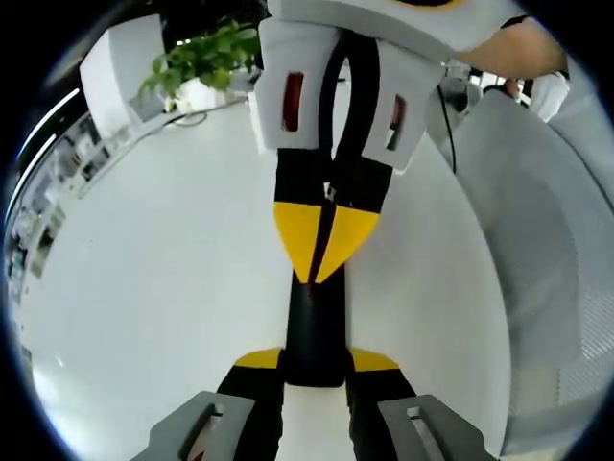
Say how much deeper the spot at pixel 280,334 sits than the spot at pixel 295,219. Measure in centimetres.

4.6 centimetres behind.

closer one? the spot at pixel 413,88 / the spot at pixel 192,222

The spot at pixel 413,88, by the look of it.

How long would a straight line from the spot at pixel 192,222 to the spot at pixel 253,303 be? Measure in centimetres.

That's roughly 12.6 centimetres.

